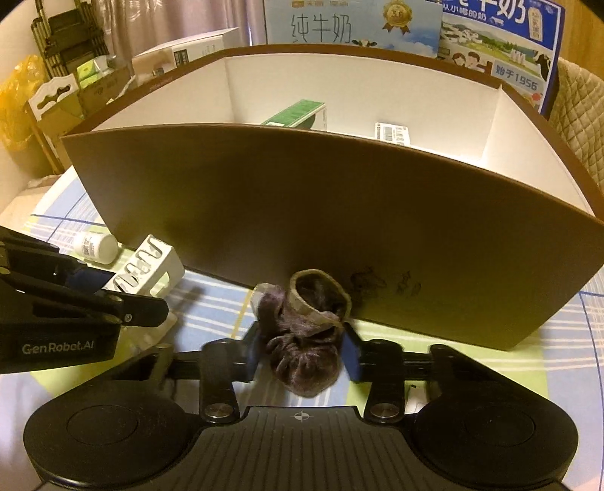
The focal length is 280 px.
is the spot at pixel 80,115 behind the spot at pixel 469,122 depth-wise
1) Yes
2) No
1
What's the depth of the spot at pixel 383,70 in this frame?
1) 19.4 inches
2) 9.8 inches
2
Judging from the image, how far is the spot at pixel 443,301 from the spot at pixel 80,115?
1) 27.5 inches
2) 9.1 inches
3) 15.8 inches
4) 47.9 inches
4
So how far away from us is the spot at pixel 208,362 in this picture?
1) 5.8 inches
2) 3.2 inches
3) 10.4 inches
2
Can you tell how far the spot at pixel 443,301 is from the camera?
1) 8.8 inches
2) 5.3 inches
2
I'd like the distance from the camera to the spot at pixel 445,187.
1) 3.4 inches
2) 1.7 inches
1
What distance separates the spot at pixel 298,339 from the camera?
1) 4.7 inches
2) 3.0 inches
1
